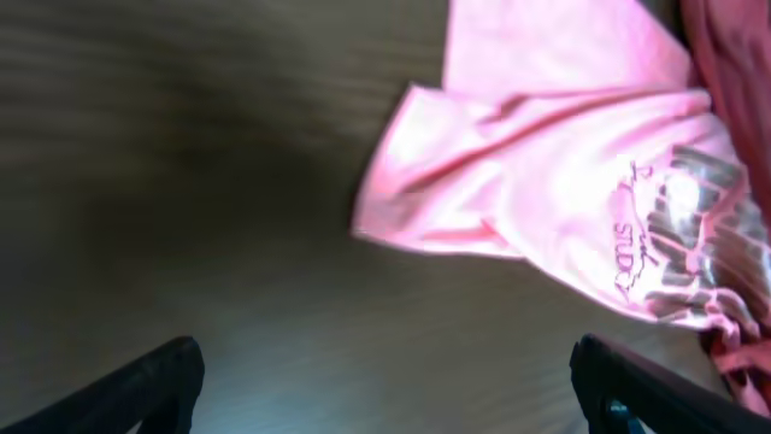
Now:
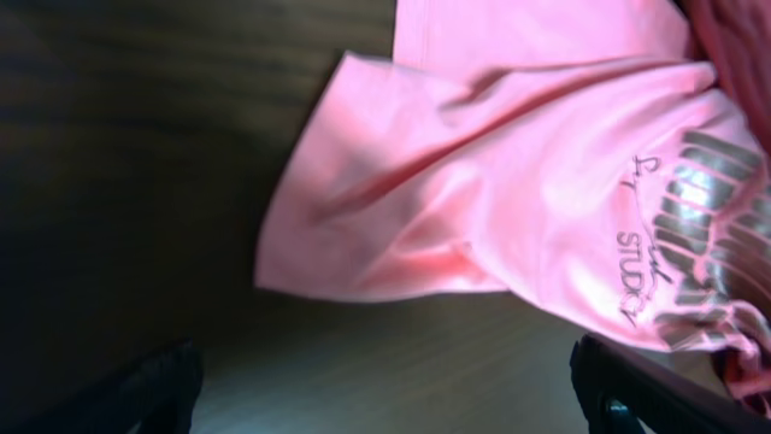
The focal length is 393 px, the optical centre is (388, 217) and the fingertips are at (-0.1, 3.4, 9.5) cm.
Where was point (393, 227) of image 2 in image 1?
[440, 203]
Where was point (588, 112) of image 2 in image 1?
[591, 129]
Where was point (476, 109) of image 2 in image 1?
[503, 125]
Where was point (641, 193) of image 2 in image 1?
[636, 194]
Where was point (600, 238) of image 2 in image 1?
[599, 226]
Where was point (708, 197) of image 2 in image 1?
[697, 200]
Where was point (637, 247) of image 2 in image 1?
[630, 235]
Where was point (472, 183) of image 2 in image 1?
[497, 178]
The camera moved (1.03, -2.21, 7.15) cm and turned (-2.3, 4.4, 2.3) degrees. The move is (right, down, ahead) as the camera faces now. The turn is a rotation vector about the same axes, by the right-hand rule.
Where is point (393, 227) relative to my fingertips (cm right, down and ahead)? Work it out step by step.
In image 1: (440, 203)
Lens distortion: small
Without the rotation = (440, 203) rotated by (2.3, -4.4, -2.3) degrees = (409, 186)
Shift in y = 186 - 227 = -41 px
Pixels from centre = 186 - 217 = -31 px
Depth = (focal length · move down - pixels from centre · move ahead) / shift = (393 · (-2.21) - (-31) · 7.15) / (-41) = (-868.53 - (-221.65)) / (-41) = -646.88 / (-41) = 15.8 cm
Right of the camera = (x - centre x) · depth / focal length = (393 - 388) · 15.8 / 393 = 0.2 cm
Down from the camera = (y - centre y) · depth / focal length = (227 - 217) · 15.8 / 393 = 0.4 cm
From the fingertips = (right, down, depth) - fingertips = (0.2, 0.4, 15.8) - (-0.1, 3.4, 9.5) = (0.3, -3.0, 6.3) cm
If I closed now, would that point be between the fingertips? no
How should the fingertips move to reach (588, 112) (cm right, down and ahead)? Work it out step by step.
In image 1: (591, 129)
Lens distortion: small
Without the rotation = (591, 129) rotated by (2.3, -4.4, -2.3) degrees = (552, 108)
Shift in x = 552 - 588 = -36 px
Pixels from centre = 552 - 388 = 164 px
Depth = (focal length · move right - pixels from centre · move ahead) / shift = (393 · 1.03 - 164 · 7.15) / (-36) = (404.79 - 1172.6) / (-36) = -767.81 / (-36) = 21.3 cm
Right of the camera = (x - centre x) · depth / focal length = (588 - 388) · 21.3 / 393 = 10.8 cm
Down from the camera = (y - centre y) · depth / focal length = (112 - 217) · 21.3 / 393 = -5.7 cm
From the fingertips = (right, down, depth) - fingertips = (10.8, -5.7, 21.3) - (-0.1, 3.4, 9.5) = (10.9, -9.1, 11.8) cm
If I closed now, would that point be between the fingertips? no
